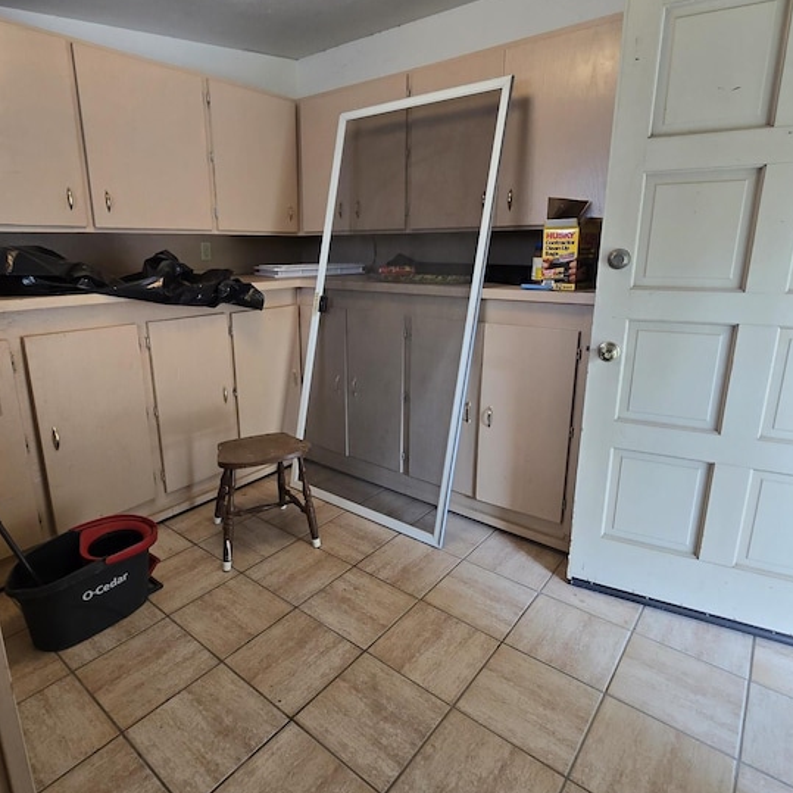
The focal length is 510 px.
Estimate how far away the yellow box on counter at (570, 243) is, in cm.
209.0
